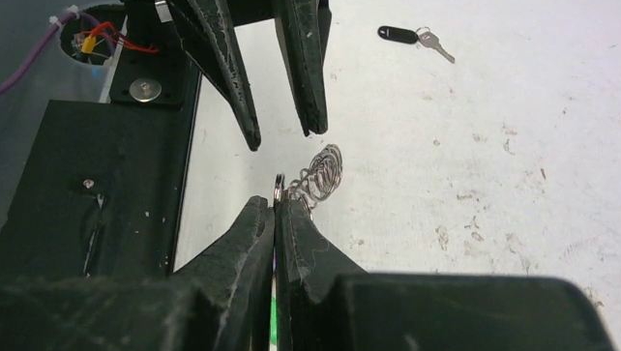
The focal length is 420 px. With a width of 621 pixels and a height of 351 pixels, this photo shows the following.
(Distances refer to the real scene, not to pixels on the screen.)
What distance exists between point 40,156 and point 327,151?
10.04 inches

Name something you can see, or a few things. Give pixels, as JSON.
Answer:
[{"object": "scalloped ring", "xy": [322, 169]}]

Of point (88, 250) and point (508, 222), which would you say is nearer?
point (88, 250)

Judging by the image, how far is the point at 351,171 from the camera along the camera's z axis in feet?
1.297

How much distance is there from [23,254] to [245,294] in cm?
31.7

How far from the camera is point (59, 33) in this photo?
41.5 centimetres

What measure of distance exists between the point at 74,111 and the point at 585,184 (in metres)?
0.501

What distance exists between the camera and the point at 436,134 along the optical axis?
434mm

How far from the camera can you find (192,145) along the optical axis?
38.3 centimetres

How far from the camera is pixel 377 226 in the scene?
1.220ft

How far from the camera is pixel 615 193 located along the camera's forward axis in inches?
17.09

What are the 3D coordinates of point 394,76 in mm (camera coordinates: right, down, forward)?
(91, -109, 466)

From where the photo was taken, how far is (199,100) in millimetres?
409

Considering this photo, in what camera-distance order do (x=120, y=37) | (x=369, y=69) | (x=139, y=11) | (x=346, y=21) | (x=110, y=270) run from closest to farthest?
1. (x=110, y=270)
2. (x=139, y=11)
3. (x=120, y=37)
4. (x=369, y=69)
5. (x=346, y=21)

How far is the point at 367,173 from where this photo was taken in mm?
397

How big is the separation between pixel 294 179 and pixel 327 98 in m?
0.104

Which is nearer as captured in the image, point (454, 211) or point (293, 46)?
point (293, 46)

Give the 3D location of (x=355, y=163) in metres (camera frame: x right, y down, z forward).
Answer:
(0.042, -0.011, 0.400)
